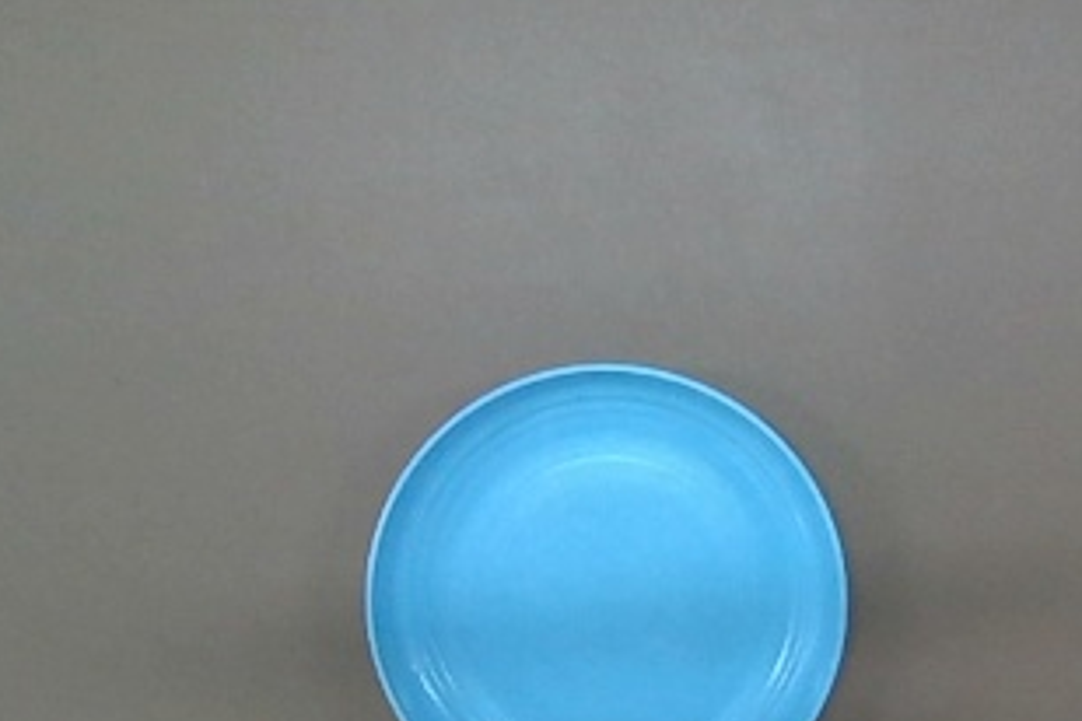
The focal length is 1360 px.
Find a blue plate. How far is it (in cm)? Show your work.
Position in the image: (607, 558)
Edges: (369, 600), (845, 600)
Size in the image = 845 − 369 = 476 px
Real size ≈ 19.8 cm
Depth = focal length × real size / size in the image = 1360 × 19.8 / 476 = 56.6 cm
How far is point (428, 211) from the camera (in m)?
0.57
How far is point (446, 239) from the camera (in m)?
0.57
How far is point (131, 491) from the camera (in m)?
0.58
